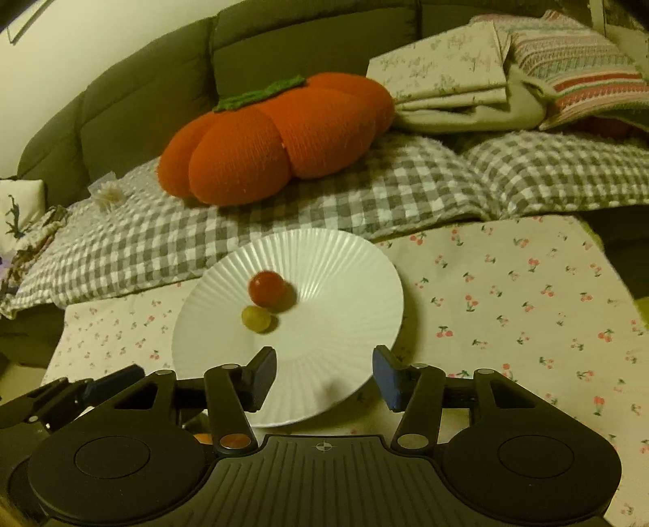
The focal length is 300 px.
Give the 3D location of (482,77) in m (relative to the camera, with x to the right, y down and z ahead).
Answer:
(0.241, -0.310, 0.341)

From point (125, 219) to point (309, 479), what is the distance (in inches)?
20.42

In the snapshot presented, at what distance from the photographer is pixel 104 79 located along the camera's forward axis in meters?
0.664

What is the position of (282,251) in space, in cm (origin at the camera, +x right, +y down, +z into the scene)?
(-4.4, -3.0, 31.8)

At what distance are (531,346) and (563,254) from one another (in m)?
0.120

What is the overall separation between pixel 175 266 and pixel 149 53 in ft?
2.700

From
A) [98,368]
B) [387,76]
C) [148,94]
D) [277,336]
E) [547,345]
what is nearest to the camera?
[547,345]

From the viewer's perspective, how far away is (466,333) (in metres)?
0.234

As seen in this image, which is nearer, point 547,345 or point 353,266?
point 547,345

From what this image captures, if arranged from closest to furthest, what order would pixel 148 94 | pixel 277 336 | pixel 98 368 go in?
pixel 277 336 → pixel 98 368 → pixel 148 94

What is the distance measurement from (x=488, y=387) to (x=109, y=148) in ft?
3.627

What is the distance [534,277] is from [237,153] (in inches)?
13.07

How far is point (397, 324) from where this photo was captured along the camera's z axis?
0.211 meters

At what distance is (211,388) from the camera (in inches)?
3.17

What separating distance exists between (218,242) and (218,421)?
320mm

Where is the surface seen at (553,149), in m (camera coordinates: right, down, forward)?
(0.332, -0.190, 0.317)

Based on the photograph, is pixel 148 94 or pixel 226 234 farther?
pixel 148 94

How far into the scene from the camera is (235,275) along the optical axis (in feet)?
1.021

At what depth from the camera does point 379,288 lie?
0.823 ft

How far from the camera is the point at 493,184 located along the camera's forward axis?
1.162 feet

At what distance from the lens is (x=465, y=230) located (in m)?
0.292

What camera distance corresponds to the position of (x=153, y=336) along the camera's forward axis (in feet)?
1.046
